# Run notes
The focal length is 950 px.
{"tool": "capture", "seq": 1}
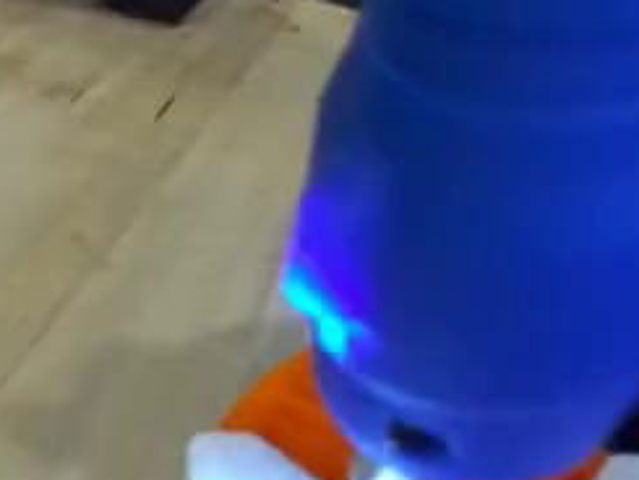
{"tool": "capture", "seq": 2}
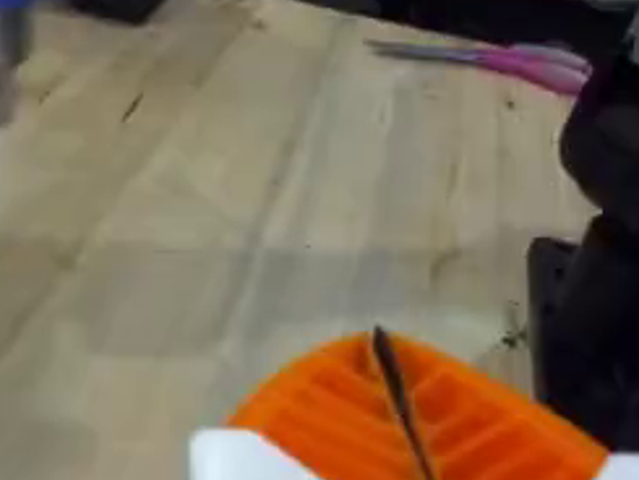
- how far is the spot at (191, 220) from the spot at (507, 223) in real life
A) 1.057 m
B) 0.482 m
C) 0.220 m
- C
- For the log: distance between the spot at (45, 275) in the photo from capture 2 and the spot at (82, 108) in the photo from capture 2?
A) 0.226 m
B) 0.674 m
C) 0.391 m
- A
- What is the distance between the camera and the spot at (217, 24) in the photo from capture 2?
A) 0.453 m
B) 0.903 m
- B
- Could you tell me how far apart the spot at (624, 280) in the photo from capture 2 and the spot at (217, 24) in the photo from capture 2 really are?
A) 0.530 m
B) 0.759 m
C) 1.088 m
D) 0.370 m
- A
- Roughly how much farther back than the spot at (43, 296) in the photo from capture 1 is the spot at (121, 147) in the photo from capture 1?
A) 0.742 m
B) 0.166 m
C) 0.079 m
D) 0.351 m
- B
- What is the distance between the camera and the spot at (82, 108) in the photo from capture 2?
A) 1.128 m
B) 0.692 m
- B
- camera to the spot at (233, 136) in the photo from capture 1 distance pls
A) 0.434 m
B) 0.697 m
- B
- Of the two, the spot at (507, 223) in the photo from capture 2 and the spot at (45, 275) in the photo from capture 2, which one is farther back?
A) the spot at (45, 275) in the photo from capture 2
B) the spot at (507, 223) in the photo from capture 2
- B
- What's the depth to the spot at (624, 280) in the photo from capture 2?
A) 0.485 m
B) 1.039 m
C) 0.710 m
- A
